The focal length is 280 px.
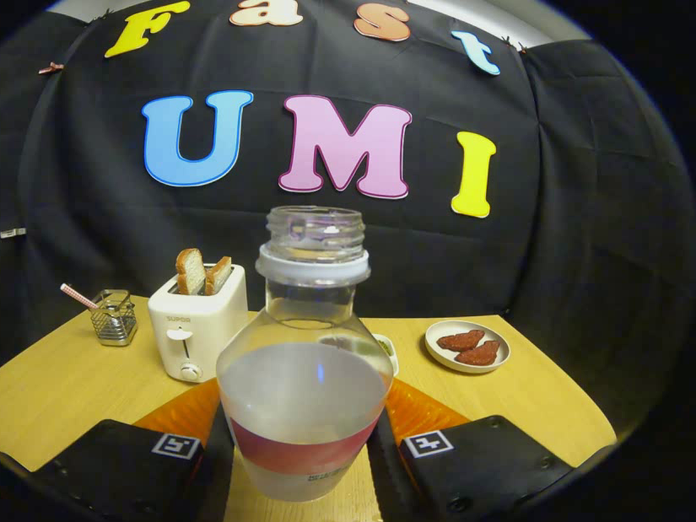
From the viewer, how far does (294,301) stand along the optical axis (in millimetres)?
81

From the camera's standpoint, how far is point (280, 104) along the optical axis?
1.893ft

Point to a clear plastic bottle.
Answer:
[304, 368]

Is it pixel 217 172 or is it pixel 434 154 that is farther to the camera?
pixel 434 154

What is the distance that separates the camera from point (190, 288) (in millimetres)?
383

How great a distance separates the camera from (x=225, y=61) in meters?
0.493

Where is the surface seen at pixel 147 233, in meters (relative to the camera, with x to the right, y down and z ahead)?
(-0.514, -0.085, 0.575)

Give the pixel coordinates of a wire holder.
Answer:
[114,317]

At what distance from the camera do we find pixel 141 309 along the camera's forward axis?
1.709 feet

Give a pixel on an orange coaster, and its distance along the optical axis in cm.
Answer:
[428, 411], 9.3 cm

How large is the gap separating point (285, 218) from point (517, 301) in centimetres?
117.1

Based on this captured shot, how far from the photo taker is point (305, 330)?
84 millimetres

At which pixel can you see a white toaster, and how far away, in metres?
(196, 326), 0.312 metres

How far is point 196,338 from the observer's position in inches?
12.46

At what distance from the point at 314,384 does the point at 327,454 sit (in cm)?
3.9

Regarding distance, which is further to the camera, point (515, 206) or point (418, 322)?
point (515, 206)

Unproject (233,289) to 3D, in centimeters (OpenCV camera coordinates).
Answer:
(-17.5, 5.1, 39.6)

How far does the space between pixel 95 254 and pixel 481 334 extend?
1.037m

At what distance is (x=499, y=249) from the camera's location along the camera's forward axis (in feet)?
2.880

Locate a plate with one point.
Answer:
[466, 346]

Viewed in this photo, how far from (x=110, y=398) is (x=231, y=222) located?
528 mm

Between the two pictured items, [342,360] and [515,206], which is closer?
[342,360]

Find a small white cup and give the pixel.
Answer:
[387,352]
